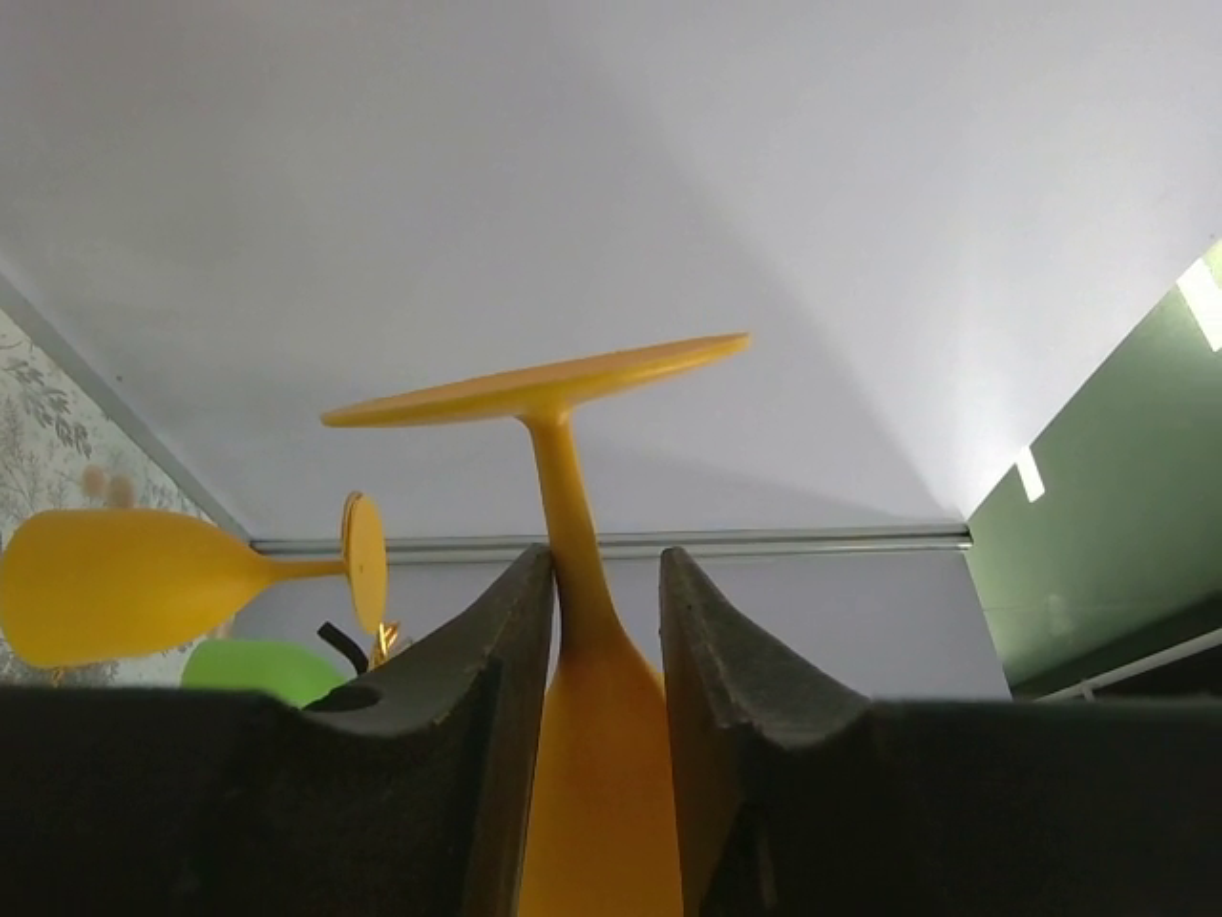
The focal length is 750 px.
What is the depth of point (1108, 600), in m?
2.59
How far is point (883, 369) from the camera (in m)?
0.70
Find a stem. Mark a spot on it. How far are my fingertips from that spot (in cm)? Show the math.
Where the fingertips would meet: at (596, 561), depth ≈ 14.9 cm
Stem: at (587, 610), depth ≈ 13.6 cm
Forward = object depth - fingertip depth = 13.6 - 14.9 = -1.3 cm
Right of the fingertips ≈ -0.1 cm
Down from the fingertips ≈ 0.7 cm
Total distance = √(forward² + right² + down²) = √((-1.3)² + (-0.1)² + 0.7²) = 1.5 cm
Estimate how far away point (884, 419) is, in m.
0.77
